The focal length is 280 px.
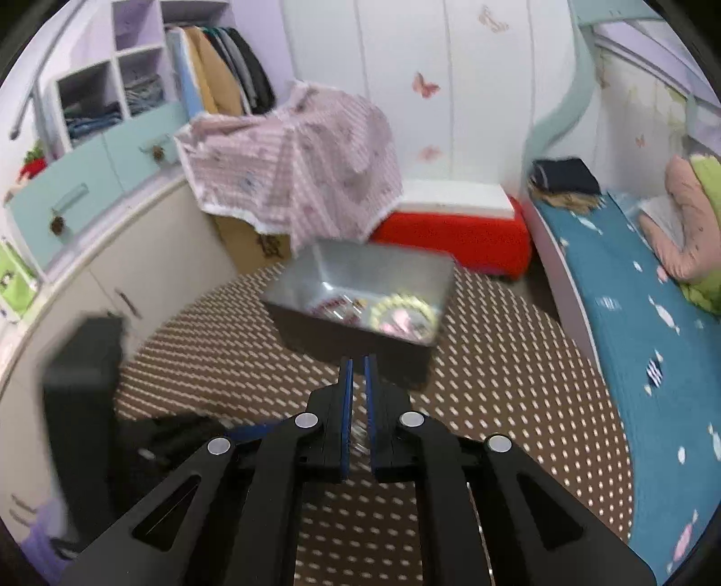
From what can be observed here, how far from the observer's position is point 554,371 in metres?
0.199

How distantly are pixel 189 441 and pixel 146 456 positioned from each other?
31 mm

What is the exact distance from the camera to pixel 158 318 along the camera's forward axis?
29.10 inches

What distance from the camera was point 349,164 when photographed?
2.828ft

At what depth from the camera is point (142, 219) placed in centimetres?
63.5

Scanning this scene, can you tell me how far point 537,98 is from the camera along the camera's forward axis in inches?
32.51

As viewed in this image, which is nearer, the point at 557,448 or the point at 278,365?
the point at 557,448

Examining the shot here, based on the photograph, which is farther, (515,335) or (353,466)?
(515,335)

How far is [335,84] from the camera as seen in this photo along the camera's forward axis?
41.77 inches

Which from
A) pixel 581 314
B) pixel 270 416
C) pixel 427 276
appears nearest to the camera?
pixel 270 416

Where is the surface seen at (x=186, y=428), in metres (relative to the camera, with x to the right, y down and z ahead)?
(-0.107, 0.082, 0.140)

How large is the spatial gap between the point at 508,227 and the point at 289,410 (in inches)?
45.11

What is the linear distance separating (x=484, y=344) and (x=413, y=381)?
0.270 ft

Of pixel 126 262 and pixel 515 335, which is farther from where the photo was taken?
pixel 126 262

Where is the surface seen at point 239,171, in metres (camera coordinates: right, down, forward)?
(-0.346, -0.385, 0.719)

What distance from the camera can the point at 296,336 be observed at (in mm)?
235

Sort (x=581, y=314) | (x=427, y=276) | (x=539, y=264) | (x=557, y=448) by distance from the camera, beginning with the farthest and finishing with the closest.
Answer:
(x=539, y=264) > (x=581, y=314) > (x=427, y=276) > (x=557, y=448)

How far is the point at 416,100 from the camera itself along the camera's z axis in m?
1.046

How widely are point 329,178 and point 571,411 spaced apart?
0.796 meters

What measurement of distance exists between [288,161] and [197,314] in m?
0.506

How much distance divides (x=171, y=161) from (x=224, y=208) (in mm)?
315

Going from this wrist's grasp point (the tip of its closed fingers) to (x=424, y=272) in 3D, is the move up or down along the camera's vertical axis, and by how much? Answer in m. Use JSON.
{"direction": "up", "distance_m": 0.062}

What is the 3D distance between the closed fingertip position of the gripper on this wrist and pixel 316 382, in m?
0.117

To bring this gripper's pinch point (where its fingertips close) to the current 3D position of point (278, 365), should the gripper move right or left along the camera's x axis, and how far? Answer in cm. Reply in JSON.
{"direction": "left", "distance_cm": 7.4}

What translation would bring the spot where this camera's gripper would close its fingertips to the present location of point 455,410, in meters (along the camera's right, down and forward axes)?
(0.078, 0.050, 0.068)

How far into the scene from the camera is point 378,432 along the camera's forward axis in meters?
0.074

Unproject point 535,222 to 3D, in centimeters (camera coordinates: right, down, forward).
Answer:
(79.2, -34.2, 101.0)
